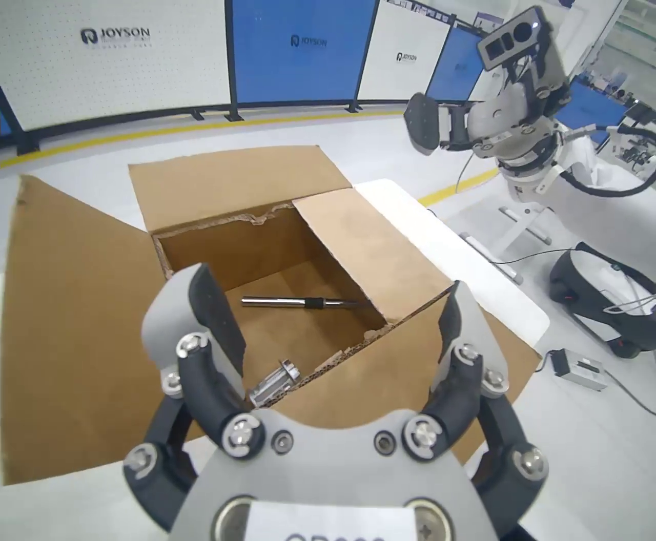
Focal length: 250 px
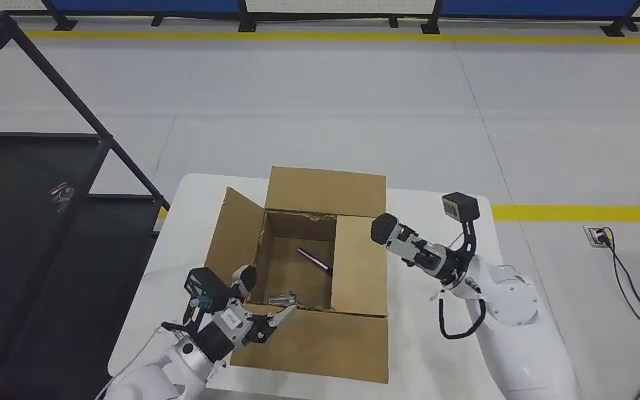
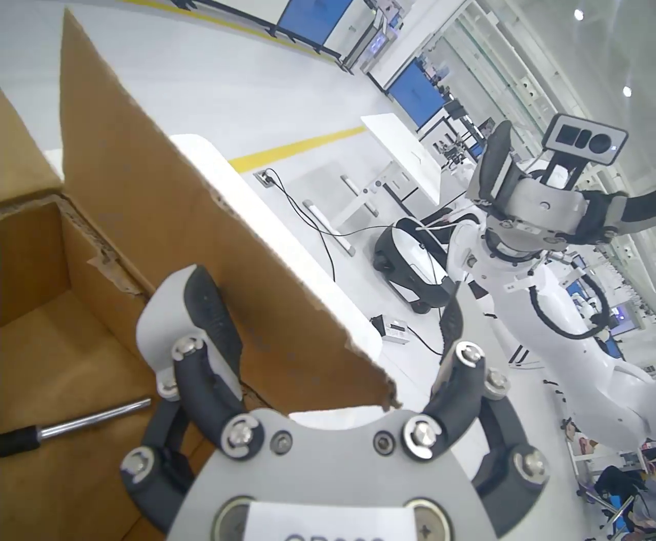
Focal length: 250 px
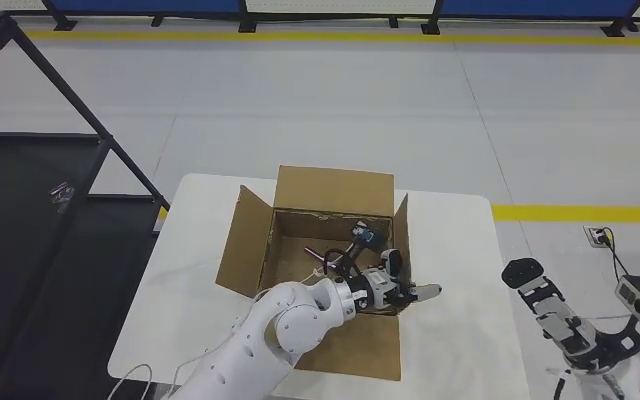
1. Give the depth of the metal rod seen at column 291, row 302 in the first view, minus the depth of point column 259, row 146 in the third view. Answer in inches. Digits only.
-48.8
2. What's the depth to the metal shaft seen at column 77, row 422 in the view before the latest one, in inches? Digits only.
8.0
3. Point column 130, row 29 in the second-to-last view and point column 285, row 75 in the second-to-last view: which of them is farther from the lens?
point column 285, row 75 in the second-to-last view
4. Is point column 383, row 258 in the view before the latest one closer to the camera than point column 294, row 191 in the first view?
No
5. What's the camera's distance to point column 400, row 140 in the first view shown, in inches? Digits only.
104.2
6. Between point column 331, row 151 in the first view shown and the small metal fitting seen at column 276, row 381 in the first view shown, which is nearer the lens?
small metal fitting seen at column 276, row 381 in the first view shown
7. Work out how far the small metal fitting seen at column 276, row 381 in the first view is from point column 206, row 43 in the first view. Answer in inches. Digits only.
95.8
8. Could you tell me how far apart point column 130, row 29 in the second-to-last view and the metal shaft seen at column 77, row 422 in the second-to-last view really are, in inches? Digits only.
89.5
